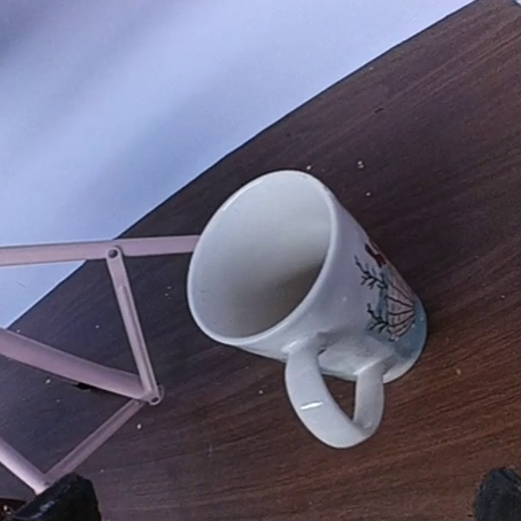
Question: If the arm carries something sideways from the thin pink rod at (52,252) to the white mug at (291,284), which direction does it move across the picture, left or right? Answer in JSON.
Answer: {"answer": "right"}

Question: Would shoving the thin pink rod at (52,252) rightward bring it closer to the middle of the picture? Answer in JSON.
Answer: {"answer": "yes"}

